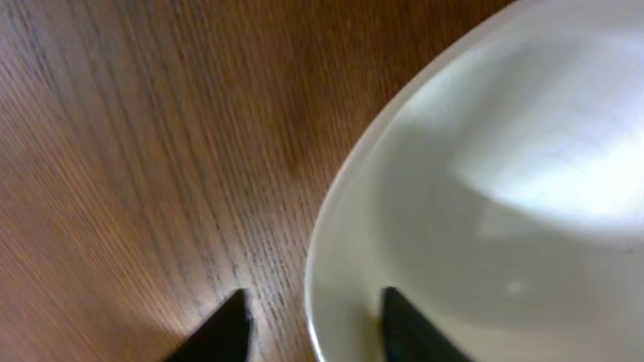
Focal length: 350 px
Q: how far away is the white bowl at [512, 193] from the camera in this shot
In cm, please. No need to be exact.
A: 10
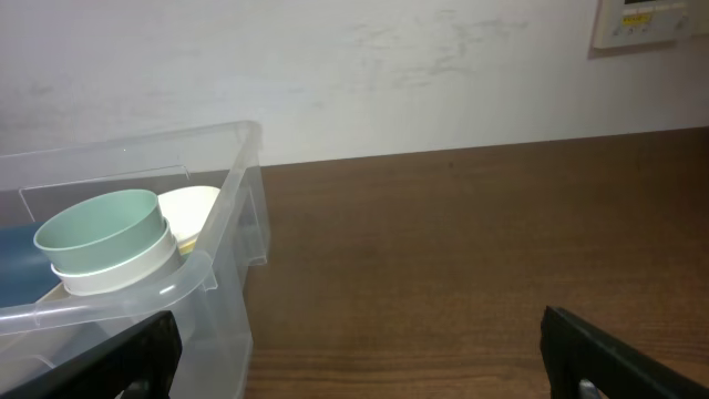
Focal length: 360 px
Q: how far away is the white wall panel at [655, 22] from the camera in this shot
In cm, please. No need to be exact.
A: 49
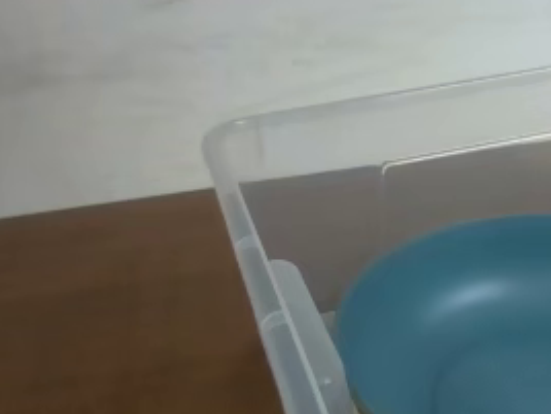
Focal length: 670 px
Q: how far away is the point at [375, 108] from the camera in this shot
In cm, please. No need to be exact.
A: 37
